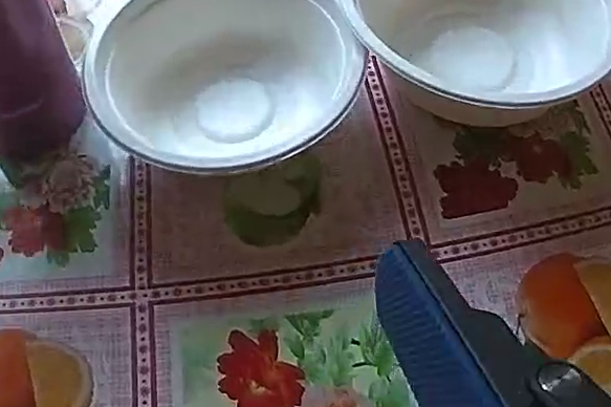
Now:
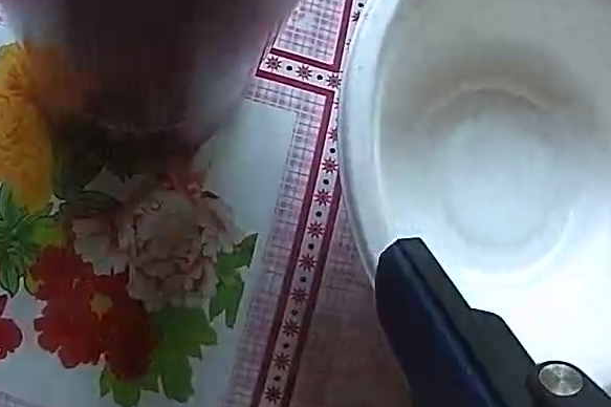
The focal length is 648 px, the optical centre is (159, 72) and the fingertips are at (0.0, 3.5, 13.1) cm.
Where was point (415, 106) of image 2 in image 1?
[159, 95]
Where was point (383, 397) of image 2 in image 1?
[207, 216]
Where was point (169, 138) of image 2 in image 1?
[54, 137]
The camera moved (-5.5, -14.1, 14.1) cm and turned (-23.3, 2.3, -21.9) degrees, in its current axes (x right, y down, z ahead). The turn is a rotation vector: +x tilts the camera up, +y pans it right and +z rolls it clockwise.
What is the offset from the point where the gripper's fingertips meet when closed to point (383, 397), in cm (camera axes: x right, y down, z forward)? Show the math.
Match in image 1: (207, 216)
Lens distortion: too large to triangulate
Depth by eye ~ 15.6 cm
Right of the camera ~ 6.2 cm
Down from the camera ~ 9.0 cm
Offset = (right, down, depth) - fingertips = (6.2, 9.0, 15.6) - (0.0, 3.5, 13.1) = (6.2, 5.5, 2.5) cm
Would closing now pinch that exact spot? no
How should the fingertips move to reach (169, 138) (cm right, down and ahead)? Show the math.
Match in image 1: (54, 137)
Lens distortion: small
Corrected for the turn = (54, 137) rotated by (23.3, -2.3, 21.9) degrees = (55, -181)
Disparity in y = -181 - 138 = -319 px
Pixels from centre = -181 - 72 = -253 px
Depth = (focal length * move down - pixels from centre * move ahead) / disparity = (648 * (-14.1) - (-253) * 14.1) / (-319) = (-9136.8 - (-3567.3)) / (-319) = -5569.5 / (-319) = 17.5 cm
Right of the camera = (x - centre x) * depth / focal length = (169 - 159) * 17.5 / 648 = 0.3 cm
Down from the camera = (y - centre y) * depth / focal length = (138 - 72) * 17.5 / 648 = 1.8 cm
Offset = (right, down, depth) - fingertips = (0.3, 1.8, 17.5) - (0.0, 3.5, 13.1) = (0.3, -1.7, 4.4) cm
Would closing now pinch that exact spot? no
